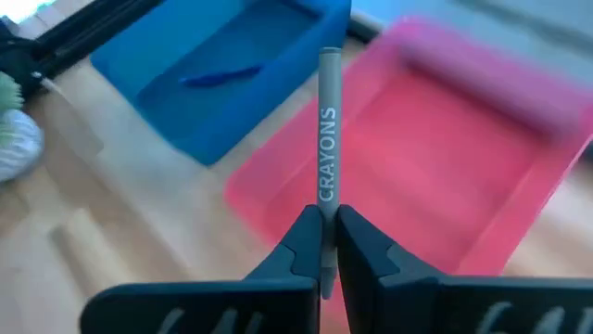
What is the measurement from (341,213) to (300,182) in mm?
208

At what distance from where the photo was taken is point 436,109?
32.0cm

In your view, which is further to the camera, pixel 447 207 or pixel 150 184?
pixel 150 184

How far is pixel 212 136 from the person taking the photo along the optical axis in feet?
0.965

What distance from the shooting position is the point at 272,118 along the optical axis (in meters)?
0.341

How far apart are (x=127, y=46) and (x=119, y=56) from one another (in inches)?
0.56

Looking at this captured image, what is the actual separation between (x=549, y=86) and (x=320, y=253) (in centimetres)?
28.2

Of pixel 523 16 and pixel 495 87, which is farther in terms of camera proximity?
pixel 523 16

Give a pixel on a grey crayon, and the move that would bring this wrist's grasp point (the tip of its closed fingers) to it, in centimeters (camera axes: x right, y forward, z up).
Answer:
(329,139), offset (-0.2, -1.1, 2.8)

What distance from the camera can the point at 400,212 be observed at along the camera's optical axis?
0.277m

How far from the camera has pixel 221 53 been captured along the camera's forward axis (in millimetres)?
401

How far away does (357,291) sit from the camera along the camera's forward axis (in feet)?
0.235

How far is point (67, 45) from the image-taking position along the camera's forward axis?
17.19 inches

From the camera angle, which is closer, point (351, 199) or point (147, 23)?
point (351, 199)

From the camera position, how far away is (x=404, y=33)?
30.6 centimetres

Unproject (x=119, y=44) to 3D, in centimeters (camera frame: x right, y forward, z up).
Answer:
(-21.5, 34.7, 14.4)

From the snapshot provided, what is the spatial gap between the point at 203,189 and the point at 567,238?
1.107 ft

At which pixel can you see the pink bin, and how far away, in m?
(435,176), 0.288 m

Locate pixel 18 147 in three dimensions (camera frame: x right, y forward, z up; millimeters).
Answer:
(-322, 337, 23)
